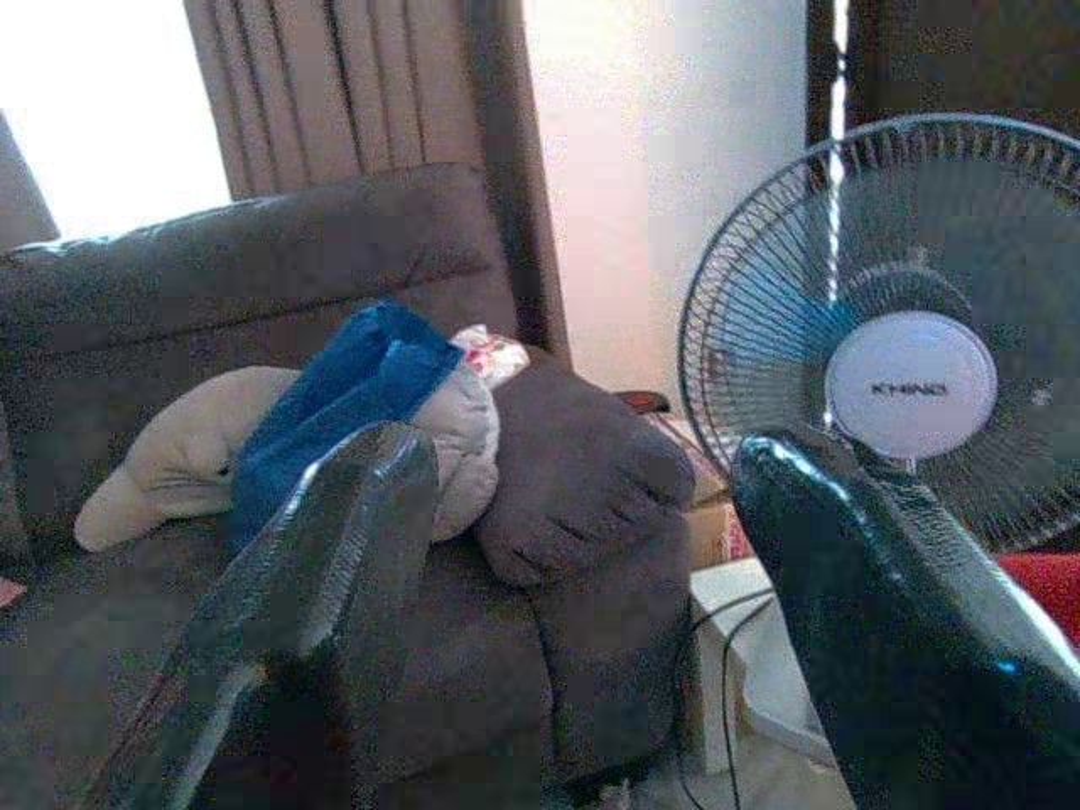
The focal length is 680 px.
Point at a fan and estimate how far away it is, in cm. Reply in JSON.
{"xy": [856, 350], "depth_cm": 48.7}
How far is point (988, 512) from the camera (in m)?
0.549
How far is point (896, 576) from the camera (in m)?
0.063
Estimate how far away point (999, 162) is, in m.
0.497
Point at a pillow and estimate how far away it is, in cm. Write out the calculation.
Location: (174, 473)
Edge pixels: (131, 539), (266, 366)
Size in pixels = sqrt((266 - 131)^2 + (539 - 366)^2) = 219 px
Physical size ≈ 32.6 cm
Depth = focal length * physical size / size in pixels = 680 * 32.6 / 219 = 101.2 cm
